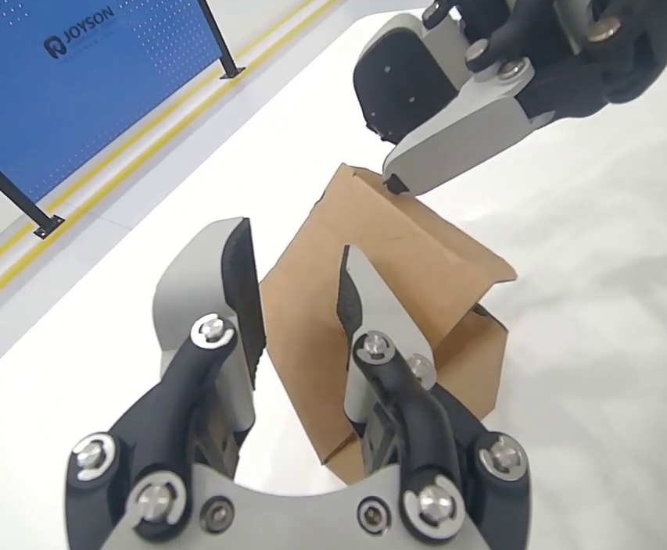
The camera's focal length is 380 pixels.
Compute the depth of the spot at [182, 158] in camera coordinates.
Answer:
177.0 centimetres.
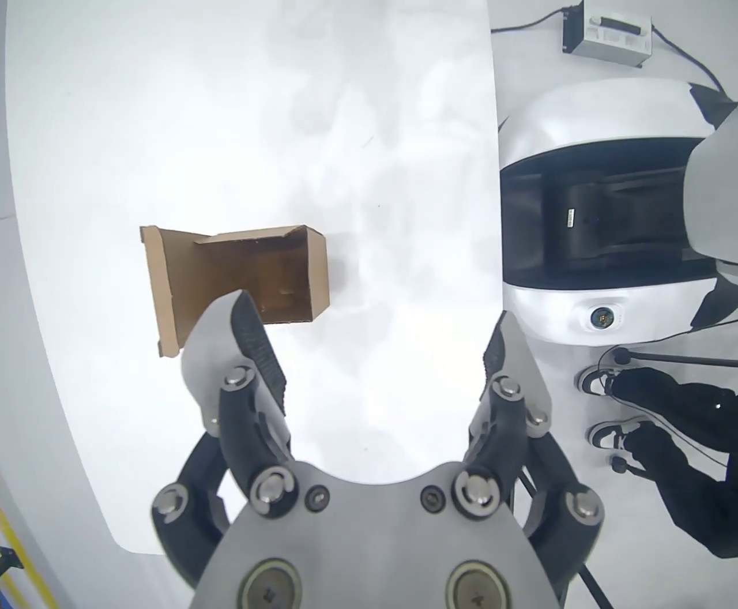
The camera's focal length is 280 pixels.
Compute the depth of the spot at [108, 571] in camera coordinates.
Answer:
115.3 centimetres.
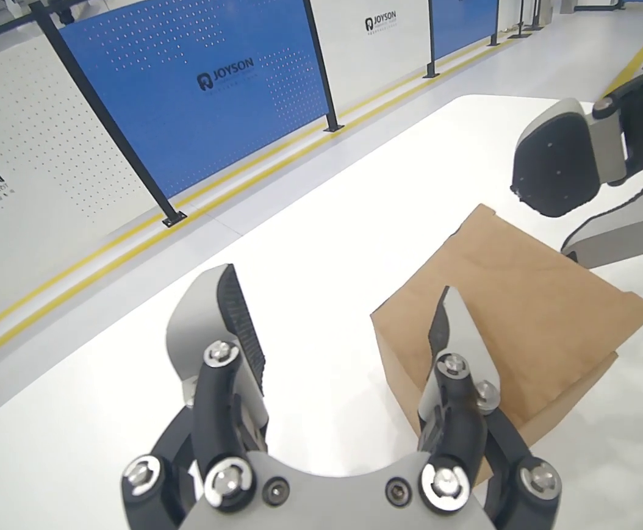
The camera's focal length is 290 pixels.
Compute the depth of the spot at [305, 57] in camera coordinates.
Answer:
210.4 centimetres.
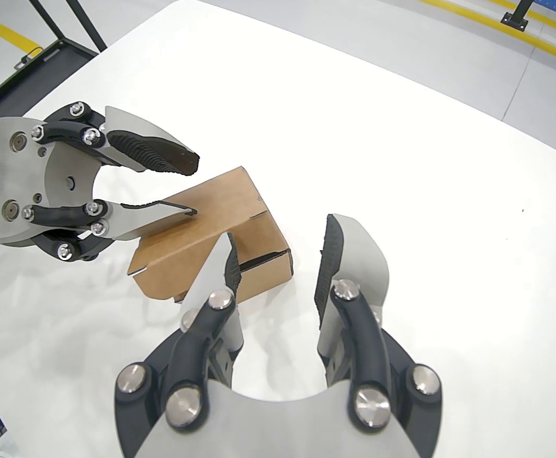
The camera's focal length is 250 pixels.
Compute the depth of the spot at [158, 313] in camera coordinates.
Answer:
24.6 centimetres.
